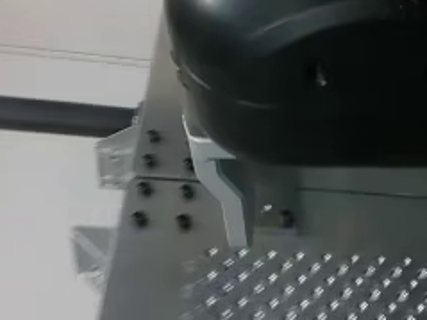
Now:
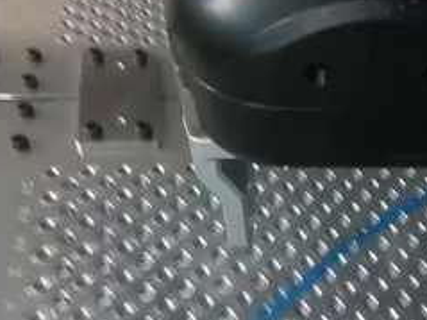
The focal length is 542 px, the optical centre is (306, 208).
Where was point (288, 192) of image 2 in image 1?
[414, 289]
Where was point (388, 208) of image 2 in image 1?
out of view
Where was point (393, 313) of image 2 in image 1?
out of view
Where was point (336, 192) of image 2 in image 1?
out of view
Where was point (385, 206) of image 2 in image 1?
out of view
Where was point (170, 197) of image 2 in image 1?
[310, 285]
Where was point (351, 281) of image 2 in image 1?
out of view
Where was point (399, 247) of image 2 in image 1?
out of view
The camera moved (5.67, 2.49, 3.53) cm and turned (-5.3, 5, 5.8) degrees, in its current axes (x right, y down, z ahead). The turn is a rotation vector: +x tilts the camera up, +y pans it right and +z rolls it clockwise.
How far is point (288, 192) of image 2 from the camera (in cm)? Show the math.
Match in image 1: (414, 289)
Lens distortion: small
With the camera's turn undone = (414, 289) rotated by (5.3, -5, -5.8) degrees = (370, 229)
Shift in x = 370 − 288 = 82 px
Pixels from centre = 370 − 306 = 64 px
Depth = (focal length × move right − pixels from centre × move ahead) ÷ shift = (542 × 5.67 − 64 × 3.53) ÷ 82 = (3073.14 − 225.92) ÷ 82 = 2847.22 ÷ 82 = 34.7 cm
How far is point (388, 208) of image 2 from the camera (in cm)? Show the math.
Match in image 1: out of view, so can't triangulate
Depth by eye ≈ 35.4 cm
